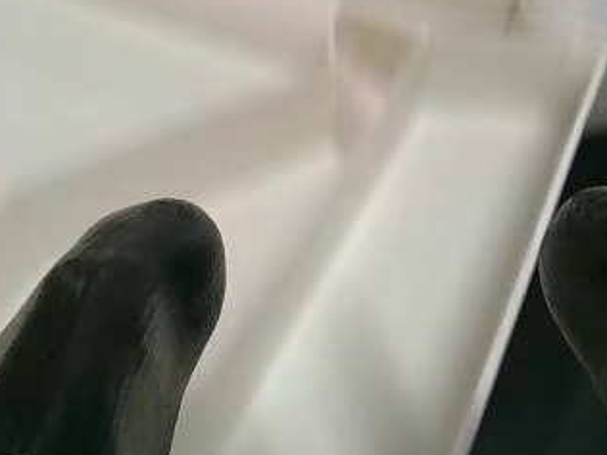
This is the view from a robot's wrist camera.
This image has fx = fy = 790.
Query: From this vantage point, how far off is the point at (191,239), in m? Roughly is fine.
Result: About 0.09 m.
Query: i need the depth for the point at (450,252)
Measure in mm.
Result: About 201 mm.
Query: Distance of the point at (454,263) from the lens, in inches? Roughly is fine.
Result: About 8 in.
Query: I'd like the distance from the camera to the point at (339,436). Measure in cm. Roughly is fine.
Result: About 17 cm.
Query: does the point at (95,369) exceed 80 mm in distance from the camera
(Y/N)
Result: N.
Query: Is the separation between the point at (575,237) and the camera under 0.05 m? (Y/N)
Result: N.
